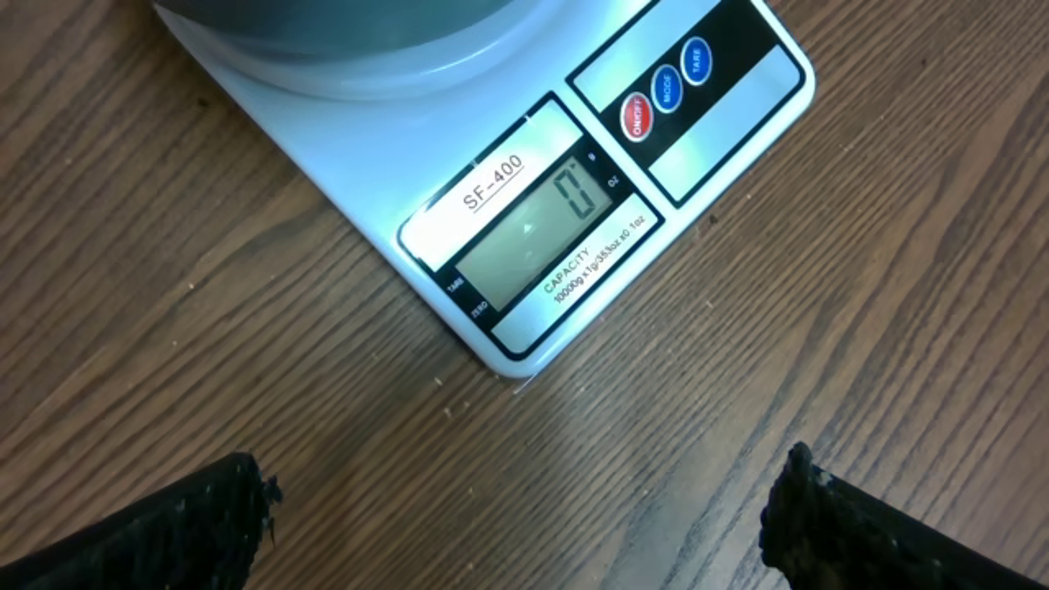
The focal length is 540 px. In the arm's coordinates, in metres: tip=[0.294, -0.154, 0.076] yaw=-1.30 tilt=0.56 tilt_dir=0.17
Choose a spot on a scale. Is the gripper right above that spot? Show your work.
Scale: pixel (541, 230)
Going straight down, the gripper lands at: (508, 421)
Gap right in the image ~ 0.009 m
Gap up in the image ~ 0.061 m
Image right, in the arm's axes = (cos(yaw), sin(yaw)) = (cos(-1.30), sin(-1.30)) = (0.267, -0.964)
Image up, in the arm's axes = (-sin(yaw), cos(yaw)) = (0.964, 0.267)
Move = gap right * image right + gap up * image up = 0.009 * (0.267, -0.964) + 0.061 * (0.964, 0.267) = (0.061, 0.008) m
New position = tip + move = (0.294, -0.154) + (0.061, 0.008) = (0.355, -0.146) m
Length of the move = sqrt(0.061**2 + 0.008**2) = 0.062 m
Lined up (within 0.02 m)? 0.062 >= 0.02, so no
